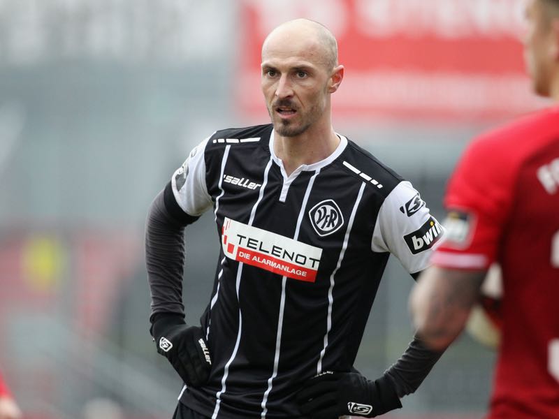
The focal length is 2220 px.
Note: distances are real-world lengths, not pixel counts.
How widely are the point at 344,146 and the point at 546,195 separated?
3.02m

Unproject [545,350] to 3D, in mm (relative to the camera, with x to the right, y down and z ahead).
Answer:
(596, 316, 4973)

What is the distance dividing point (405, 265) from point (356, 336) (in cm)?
31

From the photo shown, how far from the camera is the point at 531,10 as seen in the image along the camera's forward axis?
5031 millimetres

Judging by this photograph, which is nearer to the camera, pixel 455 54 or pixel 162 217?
pixel 162 217

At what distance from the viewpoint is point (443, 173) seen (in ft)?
97.1

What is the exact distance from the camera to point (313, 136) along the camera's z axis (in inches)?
306

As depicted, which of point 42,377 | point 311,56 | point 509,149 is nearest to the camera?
point 509,149

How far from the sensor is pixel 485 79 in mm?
33375

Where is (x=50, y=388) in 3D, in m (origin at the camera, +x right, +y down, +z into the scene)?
(-2.88, 2.25, 27.91)

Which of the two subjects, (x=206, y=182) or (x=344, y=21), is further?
(x=344, y=21)

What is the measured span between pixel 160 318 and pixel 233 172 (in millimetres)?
862

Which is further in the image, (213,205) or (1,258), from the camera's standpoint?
(1,258)

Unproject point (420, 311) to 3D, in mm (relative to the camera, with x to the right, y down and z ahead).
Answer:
(327, 236, 5148)

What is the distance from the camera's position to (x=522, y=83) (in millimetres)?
33469

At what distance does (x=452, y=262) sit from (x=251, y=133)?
3.19 meters

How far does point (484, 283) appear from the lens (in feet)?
16.6

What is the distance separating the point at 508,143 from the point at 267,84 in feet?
9.51

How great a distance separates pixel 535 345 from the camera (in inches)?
197

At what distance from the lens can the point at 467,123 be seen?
33.0 meters

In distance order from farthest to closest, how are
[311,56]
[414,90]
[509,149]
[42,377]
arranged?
1. [414,90]
2. [42,377]
3. [311,56]
4. [509,149]

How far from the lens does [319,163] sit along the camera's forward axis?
7.71 metres

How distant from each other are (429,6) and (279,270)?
26219mm
